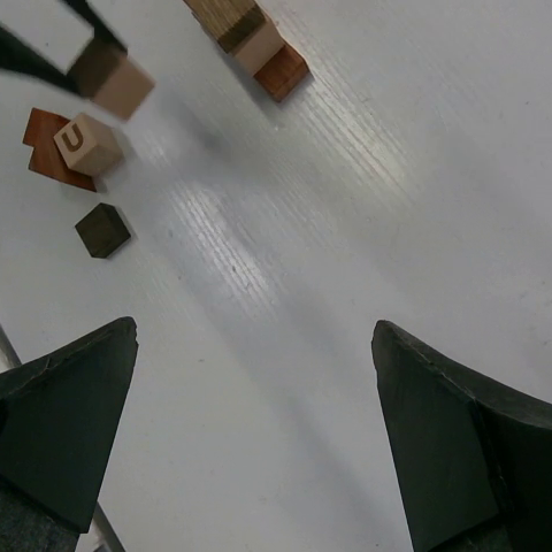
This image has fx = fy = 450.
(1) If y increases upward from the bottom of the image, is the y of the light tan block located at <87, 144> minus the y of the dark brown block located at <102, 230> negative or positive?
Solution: Positive
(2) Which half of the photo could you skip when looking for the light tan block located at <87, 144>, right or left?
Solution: Right
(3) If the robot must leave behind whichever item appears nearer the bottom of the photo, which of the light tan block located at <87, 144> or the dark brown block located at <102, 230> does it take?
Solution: The light tan block
